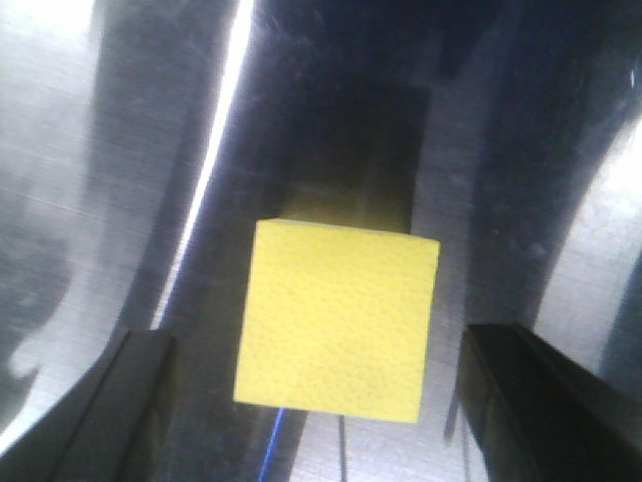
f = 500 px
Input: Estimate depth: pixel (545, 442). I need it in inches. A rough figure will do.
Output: Approx. 3 inches
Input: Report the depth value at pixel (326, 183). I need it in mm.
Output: Approx. 215 millimetres
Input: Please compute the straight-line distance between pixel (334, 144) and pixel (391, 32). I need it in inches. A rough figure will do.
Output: Approx. 2 inches
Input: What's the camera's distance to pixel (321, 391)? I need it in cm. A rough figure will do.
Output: Approx. 16 centimetres
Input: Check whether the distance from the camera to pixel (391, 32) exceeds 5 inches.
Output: Yes
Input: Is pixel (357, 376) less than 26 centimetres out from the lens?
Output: Yes
